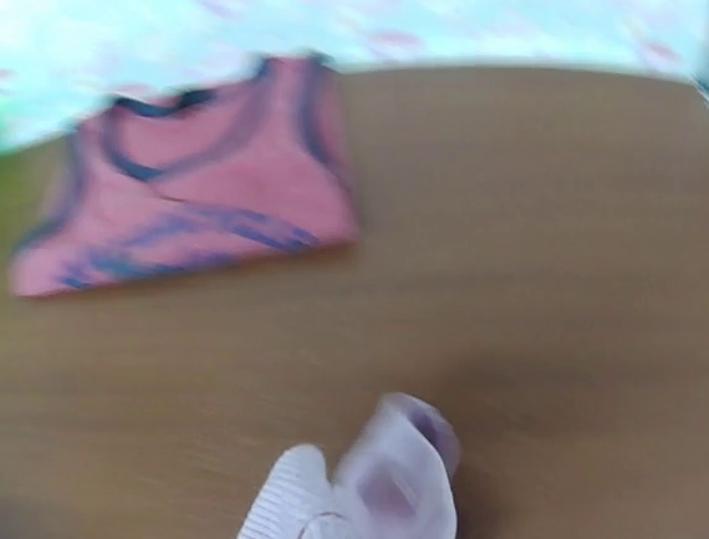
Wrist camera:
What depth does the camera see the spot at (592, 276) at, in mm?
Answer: 361 millimeters
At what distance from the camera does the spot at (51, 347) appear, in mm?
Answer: 392 millimeters
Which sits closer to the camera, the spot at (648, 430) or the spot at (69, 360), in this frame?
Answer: the spot at (648, 430)
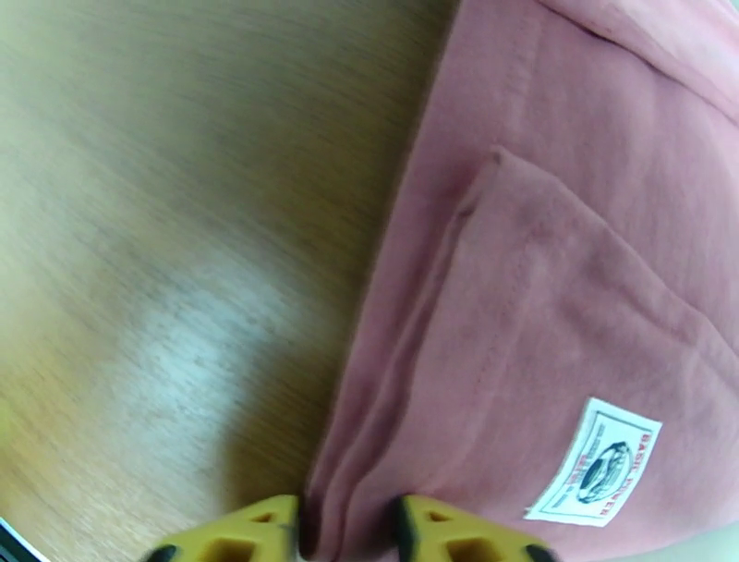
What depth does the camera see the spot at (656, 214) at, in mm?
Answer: 83 millimeters
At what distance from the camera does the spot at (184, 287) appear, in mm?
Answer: 79 millimeters
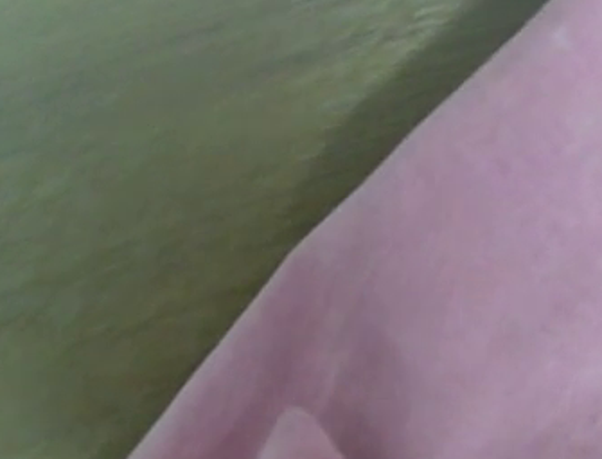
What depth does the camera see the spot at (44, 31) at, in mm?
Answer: 133 millimeters
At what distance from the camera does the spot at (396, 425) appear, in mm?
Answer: 114 millimeters
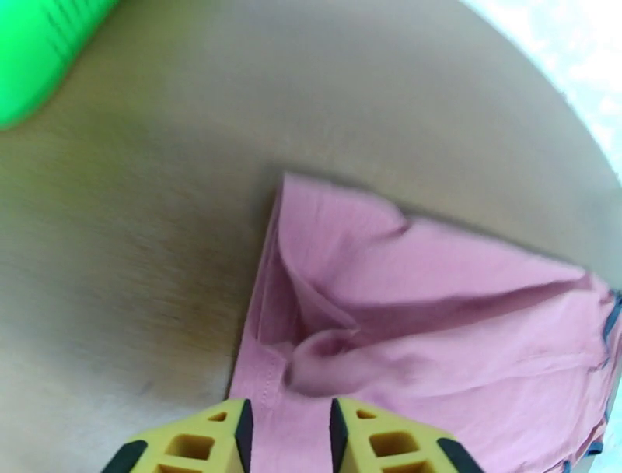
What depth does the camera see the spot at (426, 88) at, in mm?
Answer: 193 millimeters
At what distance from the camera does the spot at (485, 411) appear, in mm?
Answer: 180 millimeters
